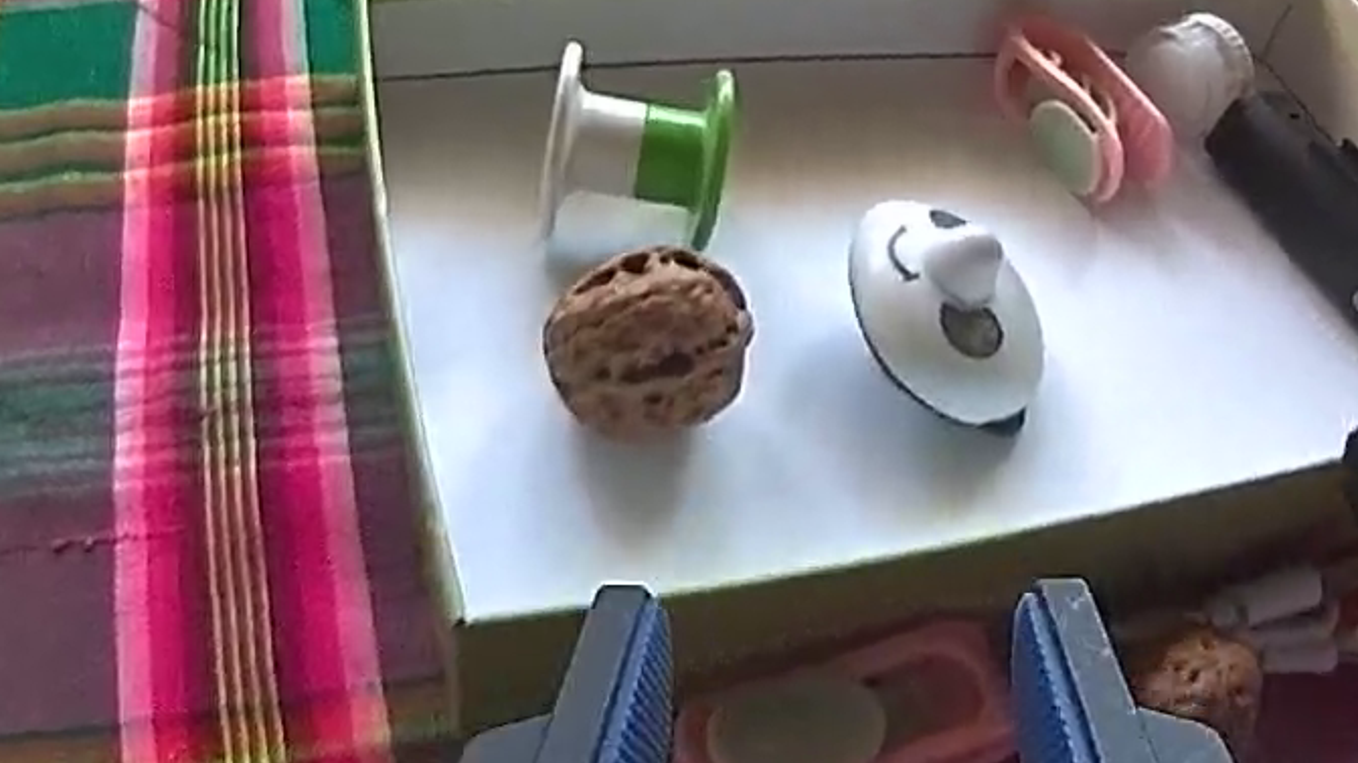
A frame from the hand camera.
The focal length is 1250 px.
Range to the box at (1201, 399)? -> about 0.233 m
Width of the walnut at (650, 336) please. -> about 0.031 m
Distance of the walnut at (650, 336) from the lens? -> about 0.180 m
